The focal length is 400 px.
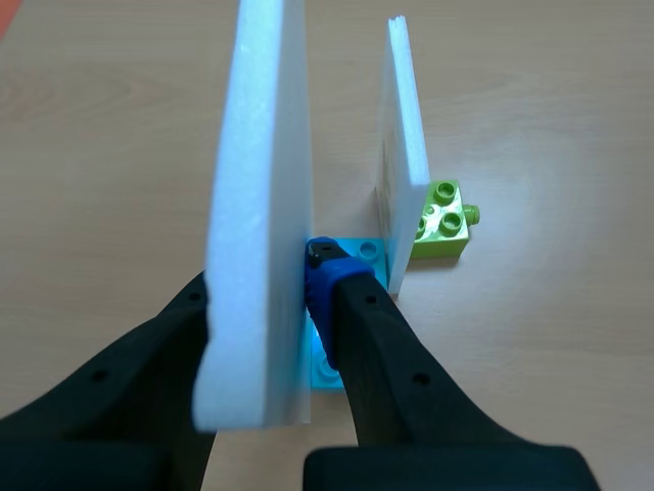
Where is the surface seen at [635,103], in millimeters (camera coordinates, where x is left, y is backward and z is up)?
(-175, -228, 81)

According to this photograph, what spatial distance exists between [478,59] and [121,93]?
239 mm

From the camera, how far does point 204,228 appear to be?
222mm

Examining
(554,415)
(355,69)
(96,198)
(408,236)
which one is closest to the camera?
(408,236)

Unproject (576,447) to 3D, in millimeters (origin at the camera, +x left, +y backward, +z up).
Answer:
(-101, -164, -85)

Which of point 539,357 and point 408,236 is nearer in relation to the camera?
point 408,236

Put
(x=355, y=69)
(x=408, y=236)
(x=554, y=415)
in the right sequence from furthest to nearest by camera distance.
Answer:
(x=355, y=69), (x=554, y=415), (x=408, y=236)

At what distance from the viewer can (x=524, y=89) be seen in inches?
9.42

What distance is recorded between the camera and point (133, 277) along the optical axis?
0.703 ft

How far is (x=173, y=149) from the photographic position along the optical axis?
0.246 metres

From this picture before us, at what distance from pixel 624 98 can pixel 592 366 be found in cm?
15.9

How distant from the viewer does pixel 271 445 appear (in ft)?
0.575

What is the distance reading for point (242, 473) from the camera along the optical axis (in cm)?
17.2

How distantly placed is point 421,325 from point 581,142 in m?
0.140

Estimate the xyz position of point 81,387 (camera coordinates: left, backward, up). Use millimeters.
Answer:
(40, -63, -23)

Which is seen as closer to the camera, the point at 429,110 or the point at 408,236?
the point at 408,236

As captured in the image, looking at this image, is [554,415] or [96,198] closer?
[554,415]

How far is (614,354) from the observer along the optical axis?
0.579 ft

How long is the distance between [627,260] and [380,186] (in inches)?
4.98

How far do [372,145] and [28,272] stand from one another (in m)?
0.208

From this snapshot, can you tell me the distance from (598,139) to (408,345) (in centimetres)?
21.3

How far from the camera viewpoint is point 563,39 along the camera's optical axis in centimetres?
25.2

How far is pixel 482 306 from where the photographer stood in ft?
0.626
